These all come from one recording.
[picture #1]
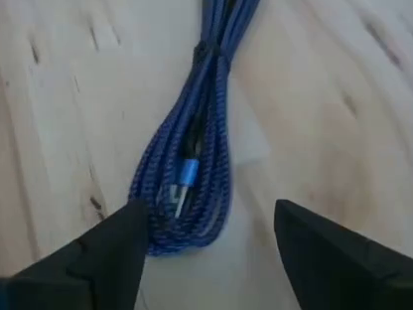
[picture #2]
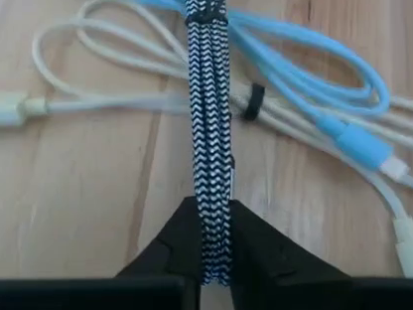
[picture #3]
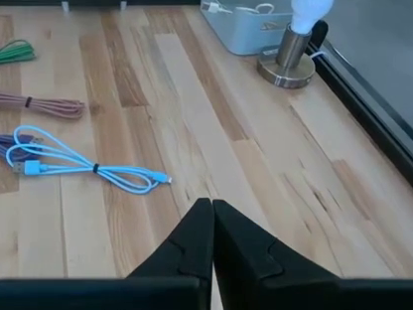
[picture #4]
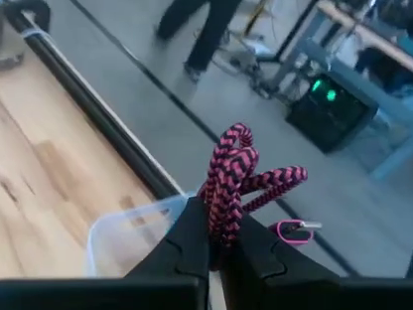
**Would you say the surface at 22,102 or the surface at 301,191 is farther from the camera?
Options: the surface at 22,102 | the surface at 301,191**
the surface at 301,191

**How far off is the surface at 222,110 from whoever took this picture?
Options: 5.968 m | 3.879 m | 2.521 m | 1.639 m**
2.521 m

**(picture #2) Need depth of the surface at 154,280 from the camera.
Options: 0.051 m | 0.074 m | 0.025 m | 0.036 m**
0.036 m

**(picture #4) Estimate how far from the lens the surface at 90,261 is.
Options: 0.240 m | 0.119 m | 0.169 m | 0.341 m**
0.240 m

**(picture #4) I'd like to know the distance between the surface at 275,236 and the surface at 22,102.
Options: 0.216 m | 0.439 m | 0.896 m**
0.439 m

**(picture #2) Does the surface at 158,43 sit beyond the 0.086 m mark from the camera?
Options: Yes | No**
Yes

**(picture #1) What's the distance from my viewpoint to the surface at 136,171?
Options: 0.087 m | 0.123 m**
0.123 m

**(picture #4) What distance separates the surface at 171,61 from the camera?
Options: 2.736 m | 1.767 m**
2.736 m

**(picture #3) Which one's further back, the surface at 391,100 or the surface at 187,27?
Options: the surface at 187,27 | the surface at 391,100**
the surface at 391,100

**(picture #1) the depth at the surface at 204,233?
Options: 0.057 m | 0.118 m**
0.118 m

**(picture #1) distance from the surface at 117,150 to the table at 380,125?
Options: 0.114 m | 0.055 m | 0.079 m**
0.114 m

